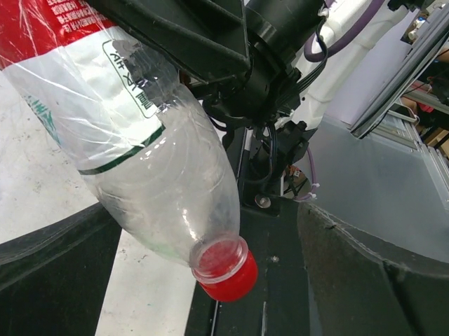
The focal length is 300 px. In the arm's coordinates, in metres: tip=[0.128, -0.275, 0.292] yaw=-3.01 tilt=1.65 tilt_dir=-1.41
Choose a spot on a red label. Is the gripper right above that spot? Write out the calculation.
Red label: at (17, 28)
Going straight down, the gripper lands at: (207, 206)
Gap right in the picture ≈ -0.074 m
Gap up in the picture ≈ -0.006 m, ignoring height (the point only appears above the landing spot because of the viewpoint)
Picture right, in the arm's axes = (cos(yaw), sin(yaw)) = (cos(-3.01), sin(-3.01)) = (-0.991, -0.131)
Picture up, in the arm's axes = (-sin(yaw), cos(yaw)) = (0.131, -0.991)
Move = gap right × picture right + gap up × picture up = -0.074 × (-0.991, -0.131) + (-0.006) × (0.131, -0.991) = (0.073, 0.016) m
Target = tip + move = (0.128, -0.275) + (0.073, 0.016) = (0.201, -0.259) m
Distance to move = √(0.073² + 0.016²) = 0.075 m
Lined up (within 0.02 m)? 0.075 ≥ 0.02, so no
